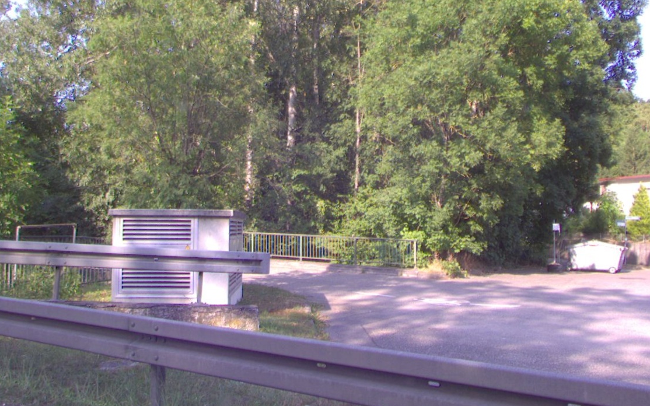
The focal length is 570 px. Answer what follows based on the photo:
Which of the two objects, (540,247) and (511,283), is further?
(540,247)

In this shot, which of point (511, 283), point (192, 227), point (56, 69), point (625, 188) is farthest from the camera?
point (625, 188)

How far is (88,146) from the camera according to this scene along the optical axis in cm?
2752

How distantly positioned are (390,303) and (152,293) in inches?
241

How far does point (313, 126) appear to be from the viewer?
103 ft

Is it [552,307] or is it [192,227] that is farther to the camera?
[552,307]

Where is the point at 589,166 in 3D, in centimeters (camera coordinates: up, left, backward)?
(161, -1215, -2665)

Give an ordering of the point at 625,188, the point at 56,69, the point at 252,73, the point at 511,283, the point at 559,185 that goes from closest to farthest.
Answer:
the point at 252,73 < the point at 511,283 < the point at 559,185 < the point at 56,69 < the point at 625,188

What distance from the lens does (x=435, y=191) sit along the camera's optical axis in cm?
2109

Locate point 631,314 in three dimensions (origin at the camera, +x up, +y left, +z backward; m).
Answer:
(-2.40, -6.91, -13.13)

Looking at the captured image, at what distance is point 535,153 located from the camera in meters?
19.7

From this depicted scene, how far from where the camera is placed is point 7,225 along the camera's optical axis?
590 inches

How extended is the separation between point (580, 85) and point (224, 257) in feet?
68.7

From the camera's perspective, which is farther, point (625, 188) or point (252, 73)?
point (625, 188)

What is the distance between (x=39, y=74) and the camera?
29.5 meters

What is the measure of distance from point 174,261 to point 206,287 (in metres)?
1.65

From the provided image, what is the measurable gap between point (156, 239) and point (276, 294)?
4077 millimetres

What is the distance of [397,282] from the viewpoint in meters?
18.4

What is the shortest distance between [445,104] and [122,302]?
13069 mm

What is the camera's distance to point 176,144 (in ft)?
45.1

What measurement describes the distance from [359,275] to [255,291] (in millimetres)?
7072

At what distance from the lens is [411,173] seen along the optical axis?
2474cm

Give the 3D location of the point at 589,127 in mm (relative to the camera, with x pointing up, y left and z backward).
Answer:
(2991, -10836, -23810)
